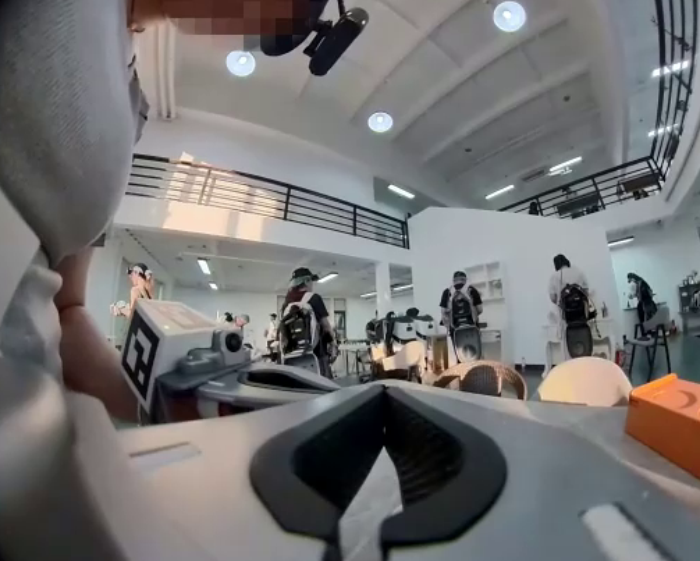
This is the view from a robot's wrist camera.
<question>I'd like to know how much farther the point at [333, 124] is than the point at [493, 274] from where the camera is.
A. 1.7ft B. 5.7ft C. 3.1ft D. 0.9ft</question>
<answer>B</answer>
<question>Give the depth of the point at [472, 120] relative to the camera.
A. 22.6ft B. 13.9ft</question>
<answer>B</answer>
<question>How far is the point at [480, 130] from me, looking through this camera?
A. 14.3ft B. 7.0ft</question>
<answer>A</answer>
<question>If I drew a straight line from the point at [480, 130] to the point at [373, 304], how long would it be?
A. 23.1ft B. 48.9ft C. 10.9ft</question>
<answer>A</answer>
